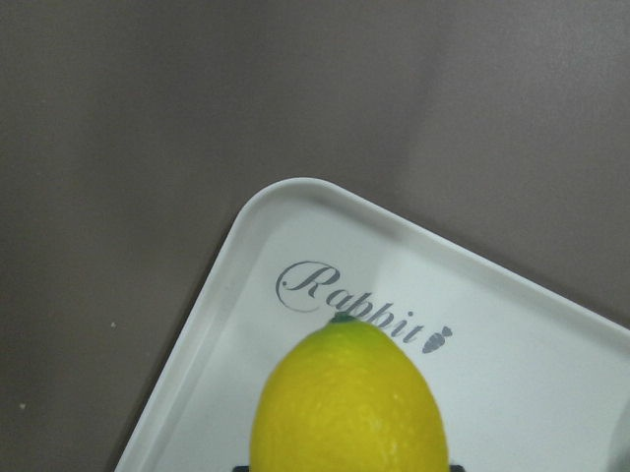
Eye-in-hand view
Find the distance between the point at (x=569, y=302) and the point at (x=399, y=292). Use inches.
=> 3.1 in.
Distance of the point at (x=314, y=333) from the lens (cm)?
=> 16.9 cm.
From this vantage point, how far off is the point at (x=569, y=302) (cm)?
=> 21.4 cm.
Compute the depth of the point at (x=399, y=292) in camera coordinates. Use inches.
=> 8.6 in.
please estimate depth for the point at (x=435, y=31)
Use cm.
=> 21.6 cm.
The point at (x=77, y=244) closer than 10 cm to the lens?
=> No.
